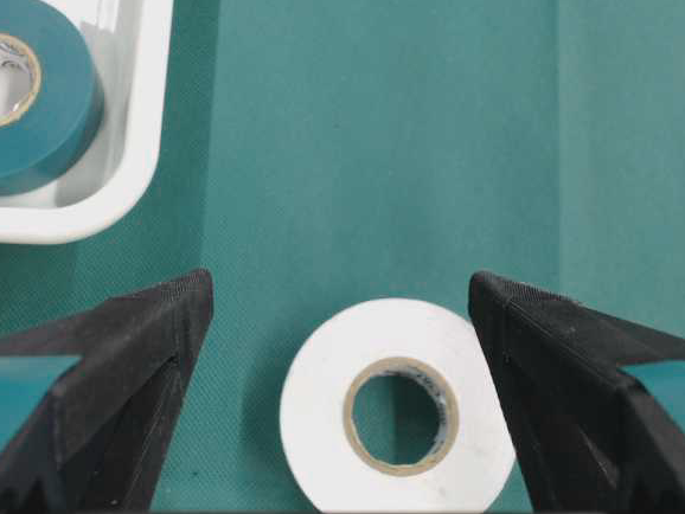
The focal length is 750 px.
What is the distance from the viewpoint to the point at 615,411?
9.0cm

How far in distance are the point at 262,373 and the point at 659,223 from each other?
158mm

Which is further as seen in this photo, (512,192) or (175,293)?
(512,192)

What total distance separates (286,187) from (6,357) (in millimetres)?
177

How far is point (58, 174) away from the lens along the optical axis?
26.5 centimetres

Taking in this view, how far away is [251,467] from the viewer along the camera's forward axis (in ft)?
0.810

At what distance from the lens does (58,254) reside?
261 mm

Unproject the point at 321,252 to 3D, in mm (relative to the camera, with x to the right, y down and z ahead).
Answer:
(-7, -1, 270)

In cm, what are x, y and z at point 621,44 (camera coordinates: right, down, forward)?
(11.3, -8.6, 30.7)

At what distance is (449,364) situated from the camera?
0.800 feet

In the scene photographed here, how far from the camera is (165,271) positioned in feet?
0.863

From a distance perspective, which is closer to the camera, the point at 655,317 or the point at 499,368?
the point at 499,368

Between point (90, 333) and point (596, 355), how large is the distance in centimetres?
7.6

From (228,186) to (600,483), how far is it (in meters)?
0.186

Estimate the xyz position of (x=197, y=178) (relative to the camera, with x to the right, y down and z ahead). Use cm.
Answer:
(-5.3, -2.9, 27.4)

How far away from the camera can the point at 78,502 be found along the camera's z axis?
4.71 inches

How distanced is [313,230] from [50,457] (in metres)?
0.180

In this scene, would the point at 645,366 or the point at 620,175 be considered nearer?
the point at 645,366

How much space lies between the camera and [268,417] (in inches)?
9.92

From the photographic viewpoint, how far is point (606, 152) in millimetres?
292

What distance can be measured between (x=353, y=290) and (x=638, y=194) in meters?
0.115

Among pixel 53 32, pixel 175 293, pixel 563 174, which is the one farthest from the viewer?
pixel 563 174

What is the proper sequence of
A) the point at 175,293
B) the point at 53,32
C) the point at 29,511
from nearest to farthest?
the point at 29,511 < the point at 175,293 < the point at 53,32
